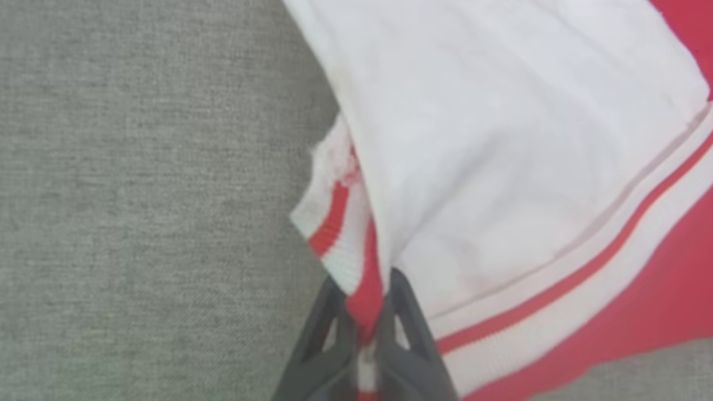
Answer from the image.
est. distance the spot at pixel (137,274) to the spot at pixel (489,163) (millimetres)	104
the spot at pixel (647,39) observed depth (millimetres)	187
the spot at pixel (223,343) camera range (millimetres)	145
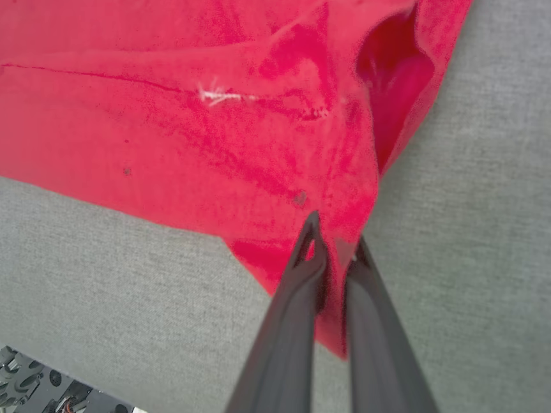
est. distance the spot at pixel (468,309) to the spot at pixel (387,244) (millimetres)	40
the spot at pixel (149,250) observed depth (millimetres)	165
the spot at pixel (420,59) camera range (millimetres)	109
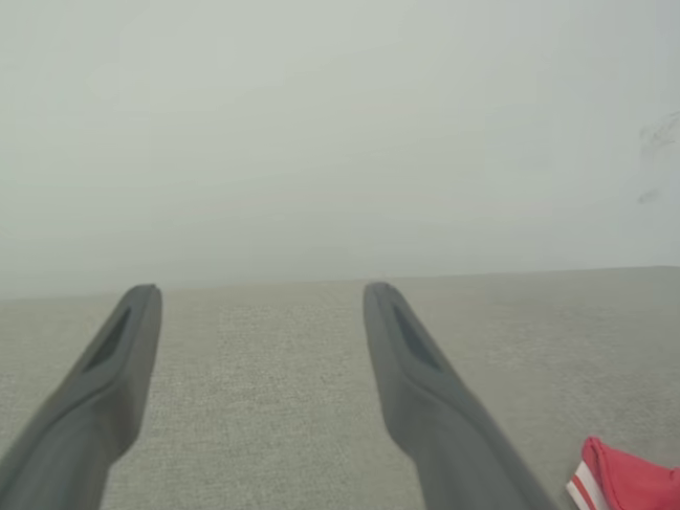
est. distance the spot at pixel (175,145) to the spot at pixel (334,322) (millimetres)	292
the spot at pixel (334,322) observed depth (millimetres)	406
the spot at pixel (672,323) camera range (millimetres)	465
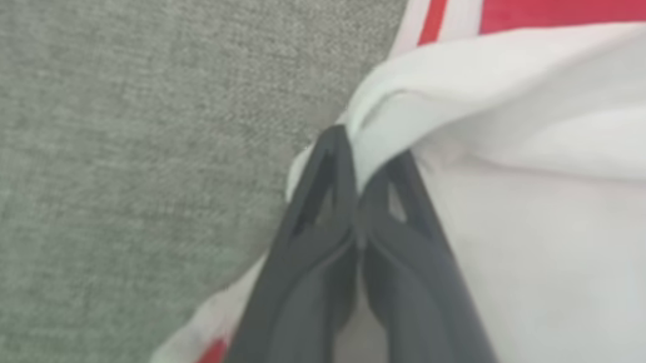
est. distance the spot at pixel (84,184) to the spot at pixel (556,83) (millimetres)	82
the spot at pixel (174,332) observed depth (millimetres)	97
the spot at pixel (223,142) camera range (millimetres)	106
